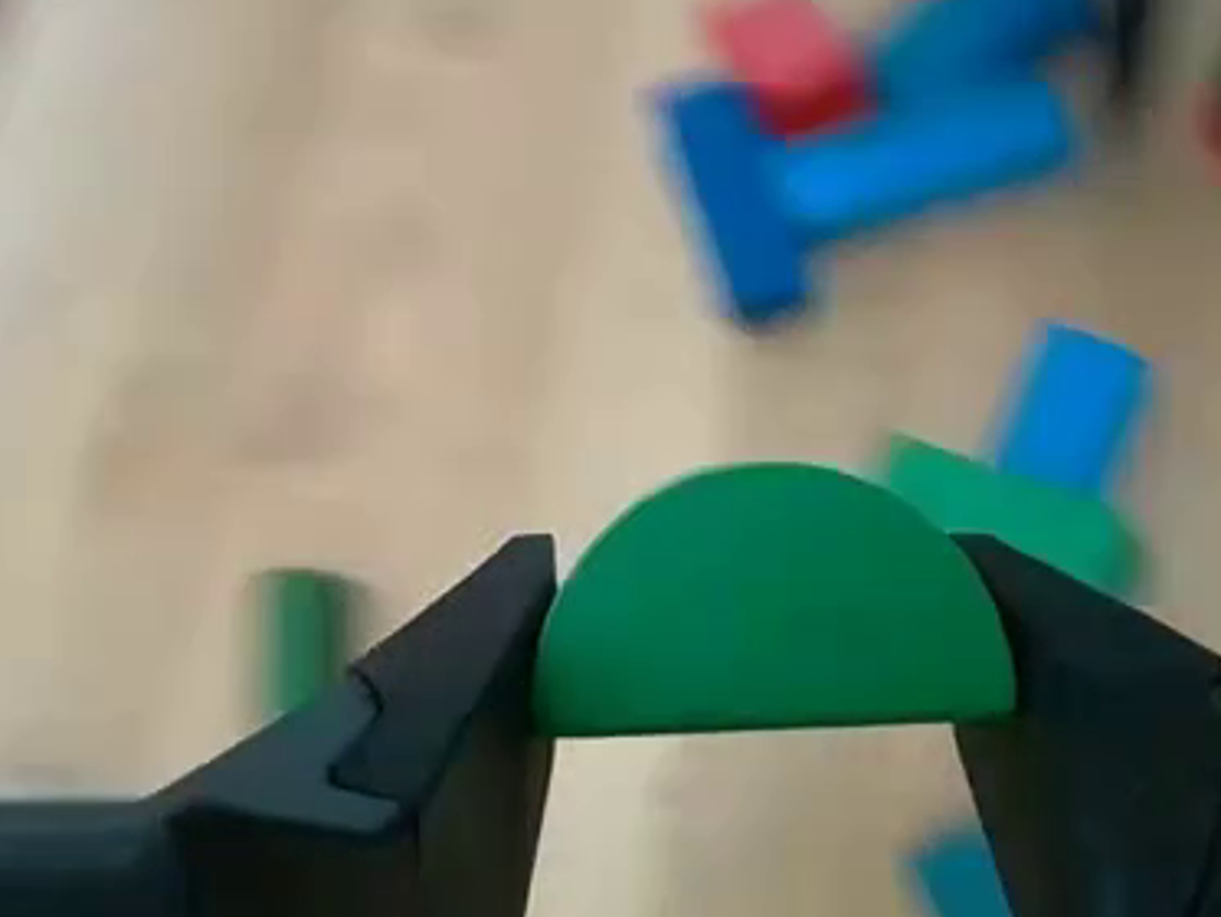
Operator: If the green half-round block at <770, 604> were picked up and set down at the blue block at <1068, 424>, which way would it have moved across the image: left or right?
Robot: right
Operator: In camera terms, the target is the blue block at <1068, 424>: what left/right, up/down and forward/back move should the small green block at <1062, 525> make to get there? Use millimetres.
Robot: 12 mm right; 21 mm up; 27 mm forward
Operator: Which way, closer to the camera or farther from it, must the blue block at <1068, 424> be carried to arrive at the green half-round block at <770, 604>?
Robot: closer
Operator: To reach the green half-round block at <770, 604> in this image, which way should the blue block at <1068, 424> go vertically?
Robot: down
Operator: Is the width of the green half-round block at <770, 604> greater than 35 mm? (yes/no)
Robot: no
